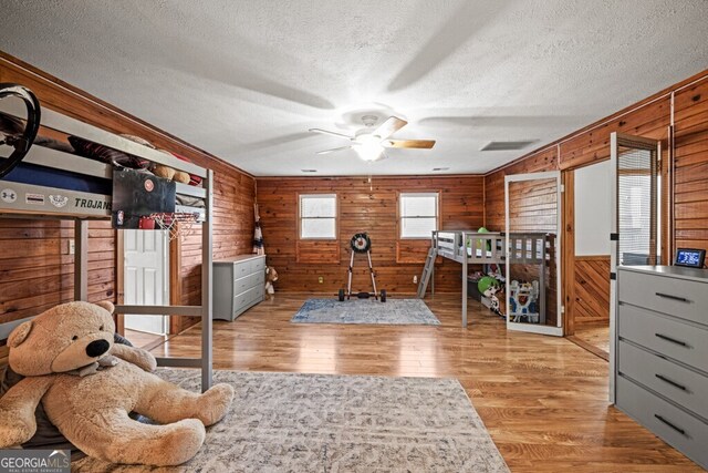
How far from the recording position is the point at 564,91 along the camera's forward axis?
2486mm

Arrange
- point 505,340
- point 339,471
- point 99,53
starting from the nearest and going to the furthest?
1. point 339,471
2. point 99,53
3. point 505,340

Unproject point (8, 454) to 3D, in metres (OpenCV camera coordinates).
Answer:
(-1.61, 1.02, 1.46)

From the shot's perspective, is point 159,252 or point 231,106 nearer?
point 231,106

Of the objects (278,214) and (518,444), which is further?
(278,214)

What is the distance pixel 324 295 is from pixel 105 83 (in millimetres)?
4659

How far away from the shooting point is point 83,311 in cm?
178

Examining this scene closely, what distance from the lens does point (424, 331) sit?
3916 mm

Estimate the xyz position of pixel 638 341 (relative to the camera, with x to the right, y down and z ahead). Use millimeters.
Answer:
(1873, 691, 2061)

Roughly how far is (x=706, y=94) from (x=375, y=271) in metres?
4.88

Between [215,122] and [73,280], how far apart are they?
1856 millimetres

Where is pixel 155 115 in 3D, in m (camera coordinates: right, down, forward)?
(-1.90, -1.15, 3.00)

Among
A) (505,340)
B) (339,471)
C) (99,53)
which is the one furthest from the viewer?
(505,340)

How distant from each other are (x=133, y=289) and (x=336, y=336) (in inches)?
104

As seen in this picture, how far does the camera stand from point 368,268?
630 centimetres

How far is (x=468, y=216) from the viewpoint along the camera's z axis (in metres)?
6.23

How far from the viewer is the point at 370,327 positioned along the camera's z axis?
13.5ft

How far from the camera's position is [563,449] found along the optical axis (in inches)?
72.0

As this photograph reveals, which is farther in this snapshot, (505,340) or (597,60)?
(505,340)

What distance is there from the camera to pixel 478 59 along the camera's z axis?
2012 mm

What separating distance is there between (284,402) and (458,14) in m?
2.65

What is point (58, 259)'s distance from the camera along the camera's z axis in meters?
2.41

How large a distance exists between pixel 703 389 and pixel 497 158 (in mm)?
3821
